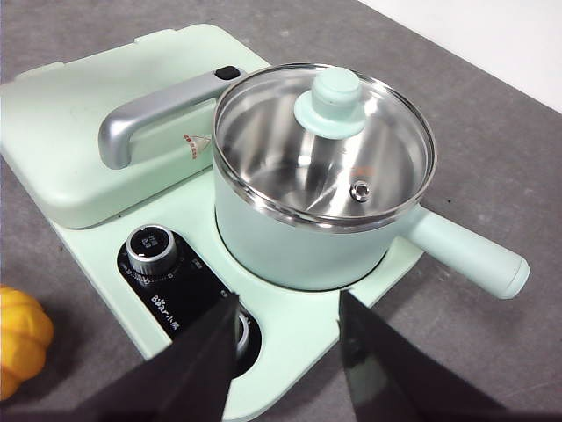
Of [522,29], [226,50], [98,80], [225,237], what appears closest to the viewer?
[225,237]

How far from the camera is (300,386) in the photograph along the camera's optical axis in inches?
12.19

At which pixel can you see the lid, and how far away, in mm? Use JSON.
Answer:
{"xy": [327, 145], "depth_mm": 266}

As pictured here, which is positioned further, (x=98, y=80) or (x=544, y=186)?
(x=544, y=186)

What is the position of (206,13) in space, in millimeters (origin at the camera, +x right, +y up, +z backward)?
(-131, 316, -642)

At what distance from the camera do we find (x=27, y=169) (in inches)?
11.78

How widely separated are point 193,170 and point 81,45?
0.340m

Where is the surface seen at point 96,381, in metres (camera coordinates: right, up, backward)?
(-0.142, -0.127, -0.294)

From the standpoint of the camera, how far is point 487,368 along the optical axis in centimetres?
33.7

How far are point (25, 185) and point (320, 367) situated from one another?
273 millimetres

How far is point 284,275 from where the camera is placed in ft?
0.933

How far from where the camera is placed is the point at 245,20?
643 millimetres

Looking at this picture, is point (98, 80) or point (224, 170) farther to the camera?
point (98, 80)

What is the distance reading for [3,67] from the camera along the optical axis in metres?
0.497

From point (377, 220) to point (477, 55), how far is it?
0.537 m

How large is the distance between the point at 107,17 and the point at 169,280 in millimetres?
497

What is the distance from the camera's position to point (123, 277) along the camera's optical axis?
286 mm

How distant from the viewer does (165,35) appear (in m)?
0.437
